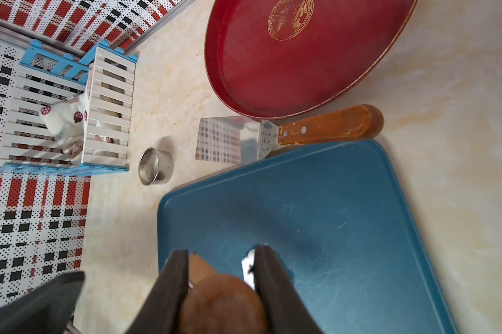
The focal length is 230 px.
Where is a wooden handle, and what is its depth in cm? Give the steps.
Location: (356, 123)
Edge pixels: (329, 113), (332, 141)
Size in pixels = √((332 - 329)² + (141 - 113)²) = 28 px
Actual size ≈ 2.3 cm
Distance from the camera = focal length · actual size / size in pixels = 230 · 2.3 / 28 = 18.9 cm
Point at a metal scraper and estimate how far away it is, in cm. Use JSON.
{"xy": [235, 140], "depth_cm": 36.3}
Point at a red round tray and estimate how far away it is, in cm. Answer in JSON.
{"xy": [315, 3], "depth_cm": 31.2}
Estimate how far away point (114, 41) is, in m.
0.739
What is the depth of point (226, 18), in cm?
42.4
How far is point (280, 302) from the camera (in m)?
0.068
